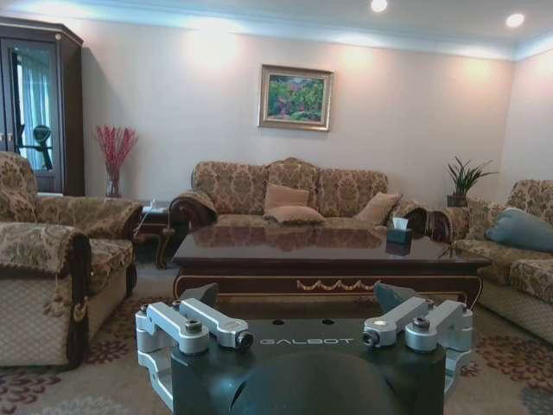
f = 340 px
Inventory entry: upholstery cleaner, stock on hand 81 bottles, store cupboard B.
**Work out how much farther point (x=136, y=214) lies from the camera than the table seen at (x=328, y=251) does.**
0.45 m

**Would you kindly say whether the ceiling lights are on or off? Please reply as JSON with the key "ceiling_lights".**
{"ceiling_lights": "on"}

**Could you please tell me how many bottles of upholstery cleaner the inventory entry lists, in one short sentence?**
The entry lists 81 bottles of upholstery cleaner.

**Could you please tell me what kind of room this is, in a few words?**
A living room

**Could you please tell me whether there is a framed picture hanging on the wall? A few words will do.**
Yes, there is one.

